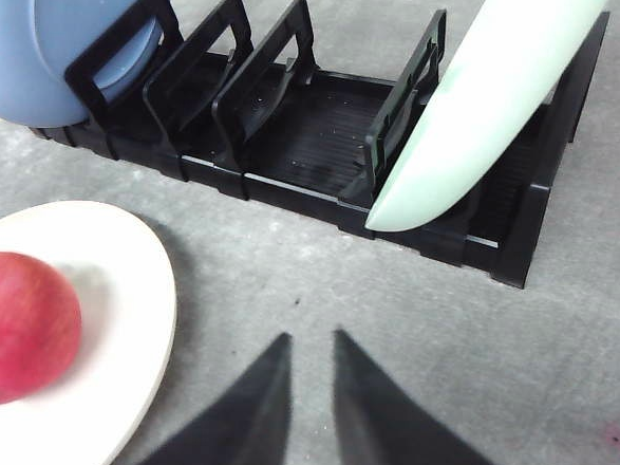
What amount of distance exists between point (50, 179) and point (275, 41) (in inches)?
8.57

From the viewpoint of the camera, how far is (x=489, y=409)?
0.218m

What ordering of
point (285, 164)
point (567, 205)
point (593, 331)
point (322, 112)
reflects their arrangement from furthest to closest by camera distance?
point (322, 112) → point (285, 164) → point (567, 205) → point (593, 331)

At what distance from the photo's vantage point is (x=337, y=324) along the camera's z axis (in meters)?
0.257

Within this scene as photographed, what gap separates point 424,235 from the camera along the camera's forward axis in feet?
0.842

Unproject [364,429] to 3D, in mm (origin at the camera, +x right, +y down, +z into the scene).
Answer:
(9, 33, 80)

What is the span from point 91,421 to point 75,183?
0.627 feet

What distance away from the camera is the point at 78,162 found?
38.6cm

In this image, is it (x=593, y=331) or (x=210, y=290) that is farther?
(x=210, y=290)

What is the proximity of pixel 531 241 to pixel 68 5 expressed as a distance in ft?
0.978

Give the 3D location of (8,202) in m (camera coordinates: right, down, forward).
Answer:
(-0.235, -0.024, 0.376)

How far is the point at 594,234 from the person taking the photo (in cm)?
25.5

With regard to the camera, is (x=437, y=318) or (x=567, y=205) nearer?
(x=437, y=318)

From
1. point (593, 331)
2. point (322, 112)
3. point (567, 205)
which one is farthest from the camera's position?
point (322, 112)

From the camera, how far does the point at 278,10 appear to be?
1.474 feet

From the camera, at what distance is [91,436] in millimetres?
252

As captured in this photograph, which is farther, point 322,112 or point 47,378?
point 322,112

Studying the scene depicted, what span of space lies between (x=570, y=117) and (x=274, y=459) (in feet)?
0.603

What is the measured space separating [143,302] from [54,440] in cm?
8.4

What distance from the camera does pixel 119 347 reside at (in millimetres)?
280

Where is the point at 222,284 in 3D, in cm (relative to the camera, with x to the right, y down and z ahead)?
(-5.3, 3.2, 28.9)

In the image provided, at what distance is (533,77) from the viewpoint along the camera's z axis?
13.8 centimetres

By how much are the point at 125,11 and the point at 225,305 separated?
22.8cm
